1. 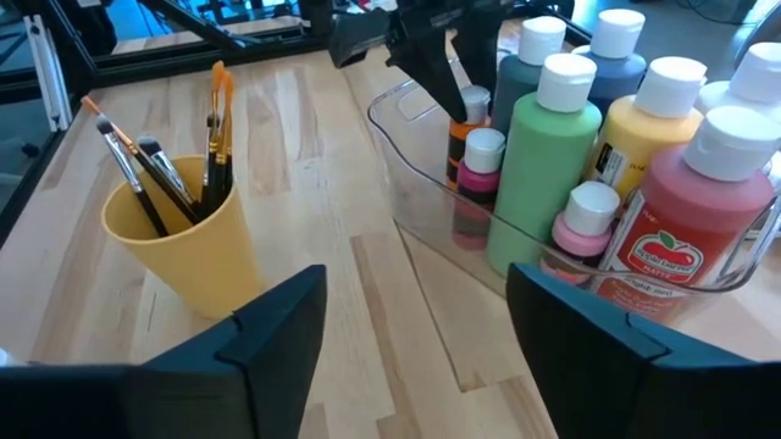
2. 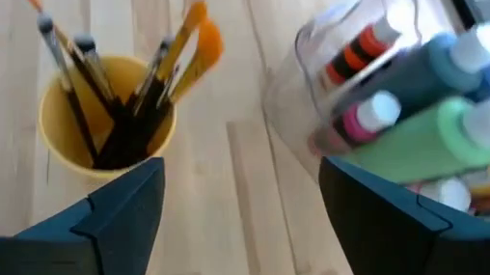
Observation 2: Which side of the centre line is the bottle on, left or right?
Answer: right
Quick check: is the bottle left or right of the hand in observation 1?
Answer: right
